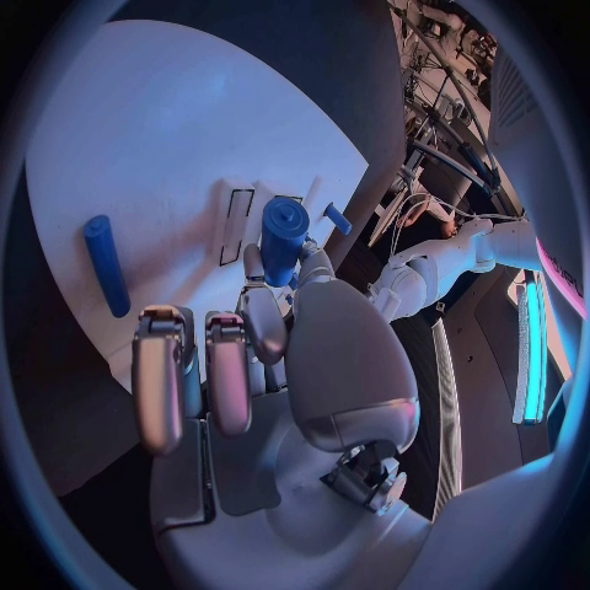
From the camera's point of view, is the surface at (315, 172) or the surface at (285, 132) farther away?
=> The surface at (315, 172) sits farther back.
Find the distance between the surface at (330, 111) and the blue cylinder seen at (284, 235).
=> Approximately 11.8 cm.
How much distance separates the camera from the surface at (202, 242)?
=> The surface at (202, 242) sits about 11.3 cm away.
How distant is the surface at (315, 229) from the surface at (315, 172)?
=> I get 8.7 cm.
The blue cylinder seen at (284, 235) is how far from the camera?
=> It's roughly 9.8 cm from the lens.
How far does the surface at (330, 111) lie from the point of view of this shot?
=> I'd estimate 11.7 cm.
